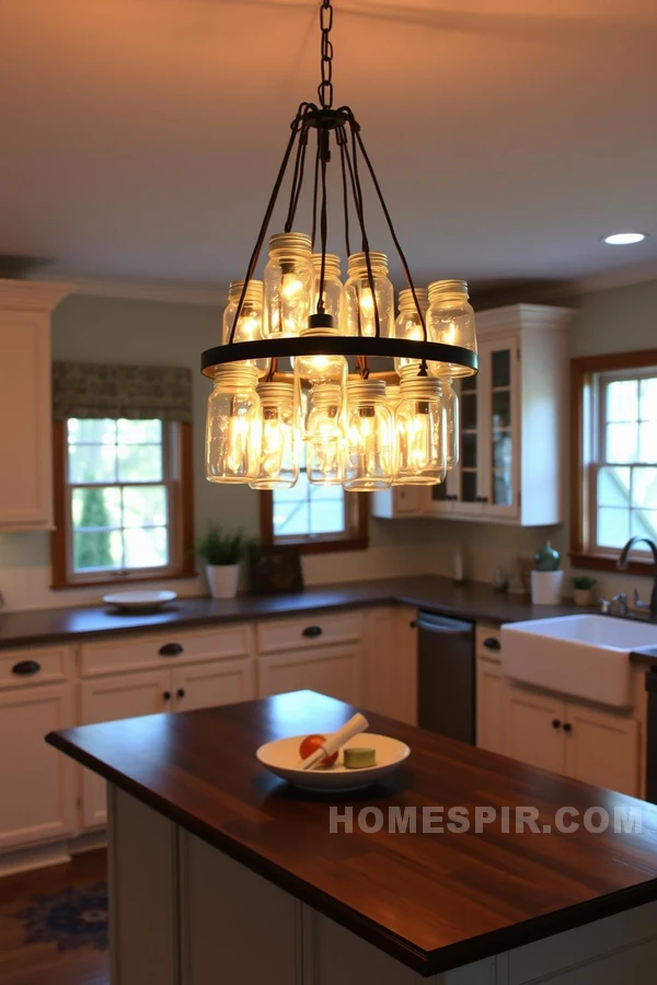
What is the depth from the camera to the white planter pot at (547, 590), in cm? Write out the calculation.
Edges: (547, 571), (547, 605)
True size parallel to the image plane: about 16.6 cm
Size in the image = 605 - 571 = 34 px
Focal length: about 970 px
Distance = focal length * true size / size in the image = 970 * 16.6 / 34 = 473.6 cm
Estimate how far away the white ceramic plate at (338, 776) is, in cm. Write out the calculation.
Edges: (256, 760), (410, 752)
True size parallel to the image plane: about 36.0 cm
Size in the image = sqrt((410 - 256)^2 + (760 - 752)^2) = 154 px
Distance = focal length * true size / size in the image = 970 * 36.0 / 154 = 226.8 cm
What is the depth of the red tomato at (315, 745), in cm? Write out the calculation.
Edges: (298, 753), (337, 753)
True size parallel to the image plane: about 9.3 cm
Size in the image = 337 - 298 = 39 px
Distance = focal length * true size / size in the image = 970 * 9.3 / 39 = 231.3 cm
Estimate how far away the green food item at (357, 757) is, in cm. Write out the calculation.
Edges: (343, 758), (376, 758)
True size parallel to the image plane: about 7.8 cm
Size in the image = 376 - 343 = 33 px
Distance = focal length * true size / size in the image = 970 * 7.8 / 33 = 229.3 cm
